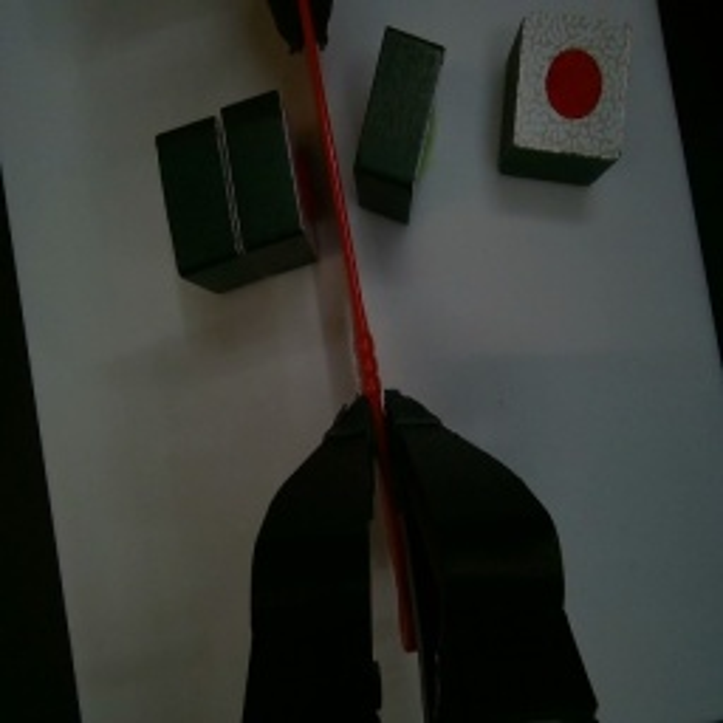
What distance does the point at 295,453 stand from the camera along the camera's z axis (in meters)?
0.152

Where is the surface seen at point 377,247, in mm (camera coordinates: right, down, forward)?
(4, -30, 152)

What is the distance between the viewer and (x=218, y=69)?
0.154 meters

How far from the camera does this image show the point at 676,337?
148 mm

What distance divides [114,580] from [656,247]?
0.207m

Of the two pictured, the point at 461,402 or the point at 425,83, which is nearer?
the point at 425,83

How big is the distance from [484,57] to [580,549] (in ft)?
0.428

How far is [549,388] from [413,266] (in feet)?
0.183

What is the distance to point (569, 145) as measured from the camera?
0.433ft

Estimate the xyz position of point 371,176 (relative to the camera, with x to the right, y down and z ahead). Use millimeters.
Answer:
(2, -39, 124)

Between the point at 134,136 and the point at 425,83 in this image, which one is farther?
the point at 134,136

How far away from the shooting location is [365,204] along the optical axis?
0.147 m

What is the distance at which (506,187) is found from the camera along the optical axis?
150mm

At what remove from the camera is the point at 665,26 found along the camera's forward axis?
0.148 m

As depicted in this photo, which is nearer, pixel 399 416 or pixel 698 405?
pixel 399 416

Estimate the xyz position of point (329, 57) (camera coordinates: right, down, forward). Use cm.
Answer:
(-1.2, -7.9, 15.3)

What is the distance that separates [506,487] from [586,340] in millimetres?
85

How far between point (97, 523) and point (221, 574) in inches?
1.84

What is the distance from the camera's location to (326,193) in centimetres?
15.3

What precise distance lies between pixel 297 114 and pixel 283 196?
0.044m

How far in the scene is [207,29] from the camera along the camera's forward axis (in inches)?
6.05
